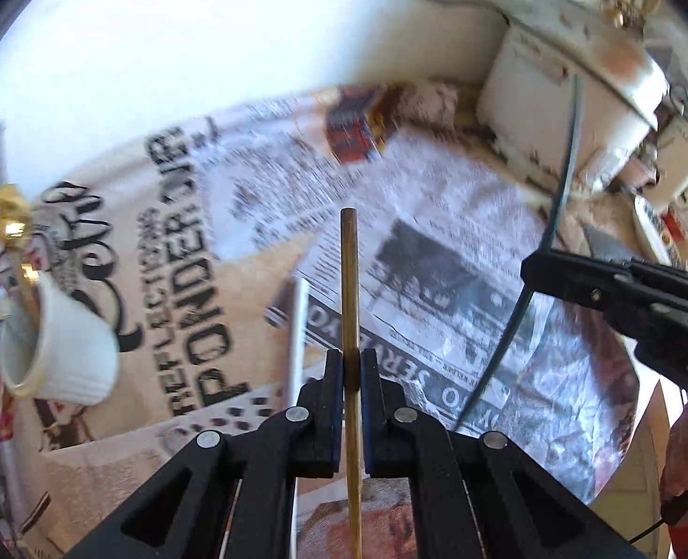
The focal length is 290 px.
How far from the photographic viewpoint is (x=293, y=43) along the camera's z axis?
0.756 feet

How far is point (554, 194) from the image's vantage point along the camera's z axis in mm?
331

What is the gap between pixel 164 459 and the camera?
0.158 metres

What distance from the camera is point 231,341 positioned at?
0.208m

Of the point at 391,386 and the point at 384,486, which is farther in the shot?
the point at 384,486

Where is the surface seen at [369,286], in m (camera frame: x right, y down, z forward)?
(0.021, 0.006, 0.239)

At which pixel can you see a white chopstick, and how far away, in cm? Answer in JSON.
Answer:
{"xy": [298, 331], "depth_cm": 21.6}

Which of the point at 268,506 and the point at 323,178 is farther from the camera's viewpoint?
the point at 323,178

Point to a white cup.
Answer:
[71, 345]

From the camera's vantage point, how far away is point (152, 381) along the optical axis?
18.5 cm

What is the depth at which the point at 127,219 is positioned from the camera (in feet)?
0.811

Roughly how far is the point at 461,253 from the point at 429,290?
0.058 metres

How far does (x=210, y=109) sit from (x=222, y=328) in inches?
9.44

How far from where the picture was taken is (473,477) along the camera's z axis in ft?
0.196

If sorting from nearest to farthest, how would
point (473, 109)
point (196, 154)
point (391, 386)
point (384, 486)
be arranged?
point (391, 386), point (384, 486), point (196, 154), point (473, 109)

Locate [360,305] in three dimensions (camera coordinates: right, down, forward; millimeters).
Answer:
(14, 21, 231)

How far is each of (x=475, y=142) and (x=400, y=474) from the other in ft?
1.417

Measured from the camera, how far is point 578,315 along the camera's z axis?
246 mm

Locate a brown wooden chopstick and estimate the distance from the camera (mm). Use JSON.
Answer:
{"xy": [350, 284], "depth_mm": 124}

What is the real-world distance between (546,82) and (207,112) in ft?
1.277
